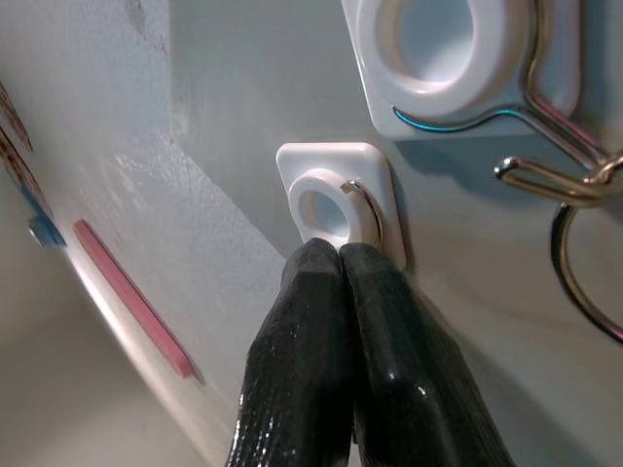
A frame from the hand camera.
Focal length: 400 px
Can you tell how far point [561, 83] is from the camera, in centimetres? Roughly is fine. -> 7 cm
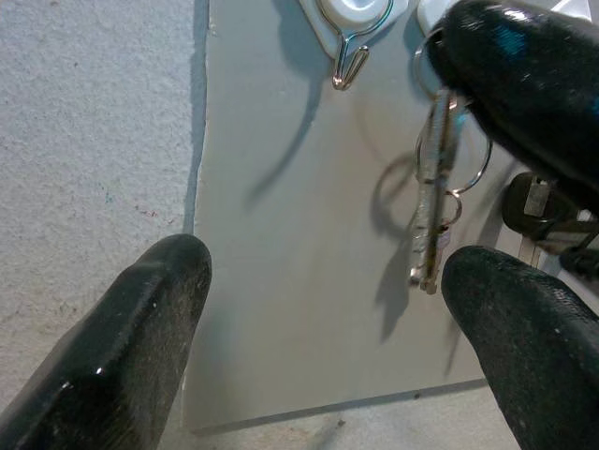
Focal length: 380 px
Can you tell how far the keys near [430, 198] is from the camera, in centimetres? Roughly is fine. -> 11 cm
